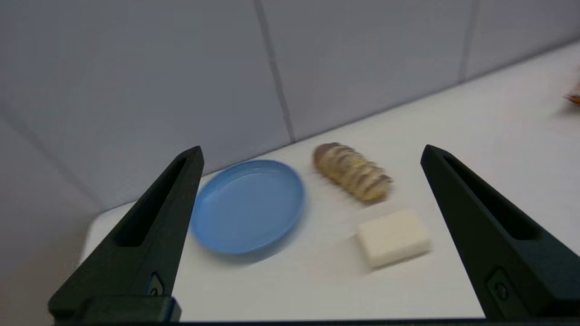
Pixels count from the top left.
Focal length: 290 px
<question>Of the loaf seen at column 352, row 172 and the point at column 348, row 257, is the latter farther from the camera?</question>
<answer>No</answer>
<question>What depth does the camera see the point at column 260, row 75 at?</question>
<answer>Roughly 51.8 cm</answer>
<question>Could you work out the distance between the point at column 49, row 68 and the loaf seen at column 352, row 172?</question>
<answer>Roughly 47.5 cm</answer>
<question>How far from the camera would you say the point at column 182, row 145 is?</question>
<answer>Roughly 55.5 cm</answer>
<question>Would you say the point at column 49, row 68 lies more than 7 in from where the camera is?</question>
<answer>Yes</answer>
